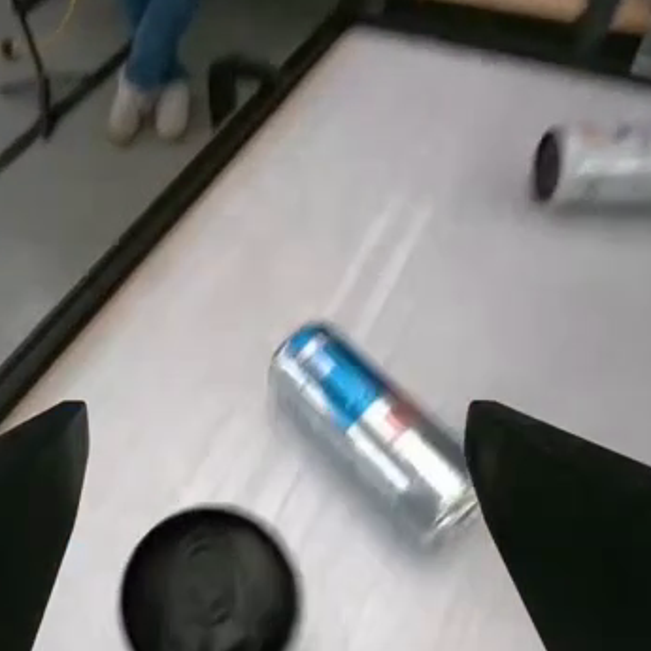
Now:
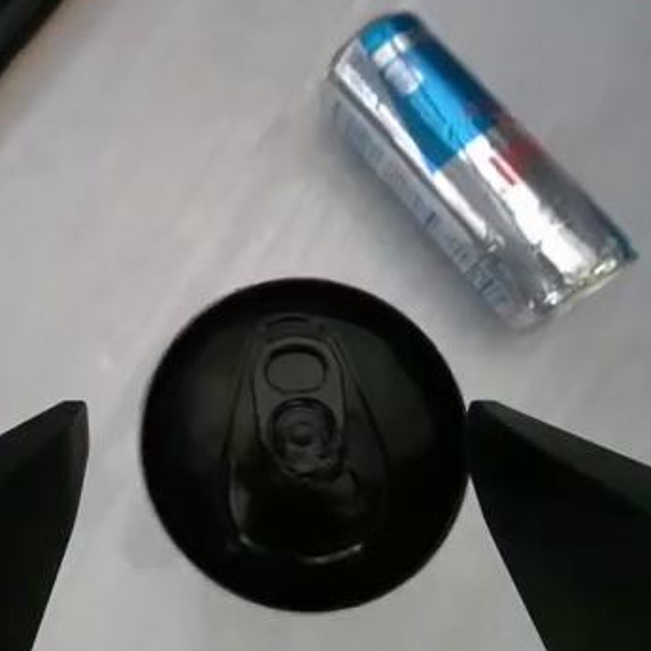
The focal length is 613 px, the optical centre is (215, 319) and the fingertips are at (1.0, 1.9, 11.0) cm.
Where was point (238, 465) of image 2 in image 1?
[168, 616]
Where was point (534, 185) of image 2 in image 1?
[416, 435]
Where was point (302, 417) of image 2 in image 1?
[205, 587]
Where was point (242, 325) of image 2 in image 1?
[177, 537]
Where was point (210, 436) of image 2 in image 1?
[153, 596]
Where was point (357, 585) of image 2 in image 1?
out of view
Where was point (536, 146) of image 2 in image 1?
[417, 408]
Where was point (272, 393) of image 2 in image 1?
[190, 573]
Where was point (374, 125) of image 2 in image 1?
[303, 399]
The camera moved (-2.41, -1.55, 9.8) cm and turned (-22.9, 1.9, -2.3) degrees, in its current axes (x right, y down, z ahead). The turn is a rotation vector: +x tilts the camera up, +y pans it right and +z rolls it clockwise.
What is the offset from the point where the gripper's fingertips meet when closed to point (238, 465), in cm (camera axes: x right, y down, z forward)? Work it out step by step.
In image 1: (168, 616)
Lens distortion: small
With the camera's turn undone = (168, 616) rotated by (22.9, -1.9, 2.3) degrees = (147, 349)
Parallax in y = 349 − 465 = -116 px
Pixels from centre = 349 − 319 = 30 px
Depth = (focal length × move down − pixels from centre × move ahead) ÷ parallax = (613 × (-1.55) − 30 × 9.8) ÷ (-116) = (-950.15 − 294) ÷ (-116) = -1244.15 ÷ (-116) = 10.7 cm
Right of the camera = (x − centre x) × depth ÷ focal length = (238 − 215) × 10.7 ÷ 613 = 0.4 cm
Down from the camera = (y − centre y) × depth ÷ focal length = (465 − 319) × 10.7 ÷ 613 = 2.5 cm
Offset = (right, down, depth) − fingertips = (0.4, 2.5, 10.7) − (1.0, 1.9, 11.0) = (-0.6, 0.6, -0.3) cm
Would closing now pinch that exact spot? yes
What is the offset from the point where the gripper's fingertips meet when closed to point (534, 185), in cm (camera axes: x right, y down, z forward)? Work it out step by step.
In image 1: (416, 435)
Lens distortion: small
With the camera's turn undone = (416, 435) rotated by (22.9, -1.9, 2.3) degrees = (394, 194)
Parallax in x = 394 − 534 = -140 px
Pixels from centre = 394 − 215 = 179 px
Depth = (focal length × move right − pixels from centre × move ahead) ÷ parallax = (613 × (-2.41) − 179 × 9.8) ÷ (-140) = (-1477.33 − 1754.2) ÷ (-140) = -3231.53 ÷ (-140) = 23.1 cm
Right of the camera ≈ 12.2 cm
Down from the camera ≈ -5.1 cm
Offset = (right, down, depth) − fingertips = (12.2, -5.1, 23.1) − (1.0, 1.9, 11.0) = (11.2, -7.0, 12.1) cm
Would closing now pinch that exact spot? no
